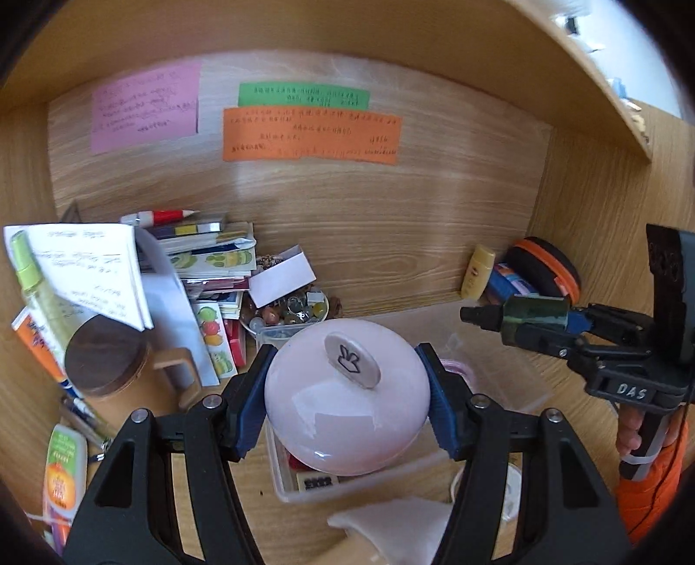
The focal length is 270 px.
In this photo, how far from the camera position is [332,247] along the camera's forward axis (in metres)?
0.346

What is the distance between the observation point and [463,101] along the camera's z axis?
0.271 metres

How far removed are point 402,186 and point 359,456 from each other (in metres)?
0.318

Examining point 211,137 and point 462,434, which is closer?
point 462,434

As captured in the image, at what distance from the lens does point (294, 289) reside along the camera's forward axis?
276 mm

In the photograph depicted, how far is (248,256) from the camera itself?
0.232 m

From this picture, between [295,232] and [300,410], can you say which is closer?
[300,410]

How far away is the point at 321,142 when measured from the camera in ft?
0.878

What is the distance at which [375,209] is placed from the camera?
13.18 inches

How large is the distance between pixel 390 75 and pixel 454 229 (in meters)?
0.247

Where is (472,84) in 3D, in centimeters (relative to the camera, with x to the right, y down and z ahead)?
(16.1, -25.2, 24.3)

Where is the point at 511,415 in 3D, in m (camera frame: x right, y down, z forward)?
(0.053, 0.043, 0.067)

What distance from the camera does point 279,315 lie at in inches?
10.99

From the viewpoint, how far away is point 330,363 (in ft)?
0.284

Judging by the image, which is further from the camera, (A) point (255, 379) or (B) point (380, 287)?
(B) point (380, 287)

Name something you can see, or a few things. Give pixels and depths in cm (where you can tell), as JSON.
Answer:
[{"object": "pink jar", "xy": [347, 401], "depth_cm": 7.8}, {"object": "mug", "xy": [108, 378]}]

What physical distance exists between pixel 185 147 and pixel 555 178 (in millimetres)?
560

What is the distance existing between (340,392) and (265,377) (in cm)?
3.2
